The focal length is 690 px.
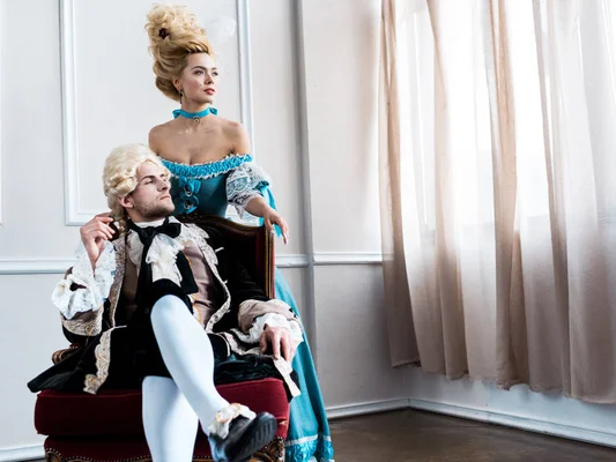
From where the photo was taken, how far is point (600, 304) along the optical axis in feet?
7.79

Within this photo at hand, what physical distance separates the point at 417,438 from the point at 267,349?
122cm

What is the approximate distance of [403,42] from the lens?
3.42 metres

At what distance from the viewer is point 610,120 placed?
235 centimetres

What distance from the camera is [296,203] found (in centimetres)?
343

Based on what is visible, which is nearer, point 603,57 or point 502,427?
point 603,57

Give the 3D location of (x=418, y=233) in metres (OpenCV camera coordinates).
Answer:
(0.53, 0.01, 3.31)

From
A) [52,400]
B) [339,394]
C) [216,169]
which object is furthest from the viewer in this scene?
[339,394]

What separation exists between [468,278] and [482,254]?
135 millimetres

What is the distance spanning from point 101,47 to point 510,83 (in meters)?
1.72

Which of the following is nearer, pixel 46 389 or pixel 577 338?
pixel 46 389

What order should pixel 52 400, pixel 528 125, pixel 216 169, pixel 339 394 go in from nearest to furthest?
pixel 52 400
pixel 216 169
pixel 528 125
pixel 339 394

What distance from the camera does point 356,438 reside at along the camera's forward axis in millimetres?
2813

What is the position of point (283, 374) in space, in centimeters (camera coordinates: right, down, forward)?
(-6, 36, 172)

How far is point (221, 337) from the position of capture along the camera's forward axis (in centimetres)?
179

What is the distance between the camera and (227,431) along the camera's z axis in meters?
1.47

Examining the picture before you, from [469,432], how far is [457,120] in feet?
4.38

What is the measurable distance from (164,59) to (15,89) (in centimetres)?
92

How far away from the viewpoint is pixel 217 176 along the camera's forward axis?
2231 mm

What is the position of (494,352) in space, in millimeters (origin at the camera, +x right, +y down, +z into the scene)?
(776, 509, 2886)

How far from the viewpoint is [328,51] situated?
349cm

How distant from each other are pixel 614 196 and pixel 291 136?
1.60 metres

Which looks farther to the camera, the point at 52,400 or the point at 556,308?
the point at 556,308
